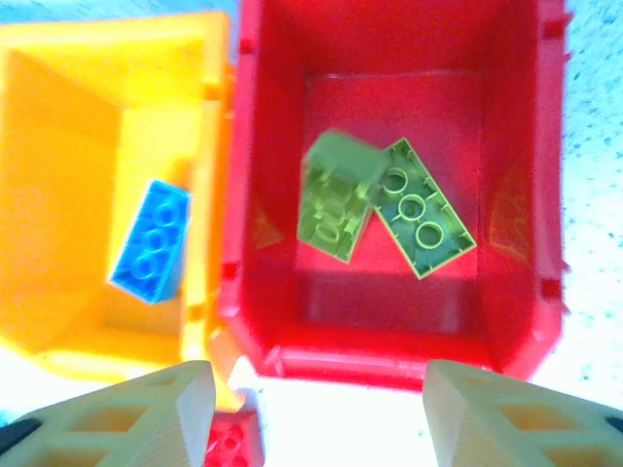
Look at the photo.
If a grasp were aimed at the exact centre of this view, on which side of the gripper would the blue brick near x=148, y=271 be, left or right? Answer: left
Is a right pan the correct fix for the blue brick near x=148, y=271 being off-centre? Answer: no
If a caption for this image read 'the lime green lego near x=429, y=233 is on the left, the red plastic studded brick near x=235, y=443 is on the right', would the caption contain an error? Answer: yes
In this frame rotated by 180 degrees, is the lime green lego near x=429, y=233 to the left or right of the red plastic studded brick near x=235, y=443? Answer: left
In image coordinates where y increases downward, which object has the smaller y value: the red plastic studded brick near x=235, y=443 or the blue brick near x=148, y=271? Answer: the blue brick
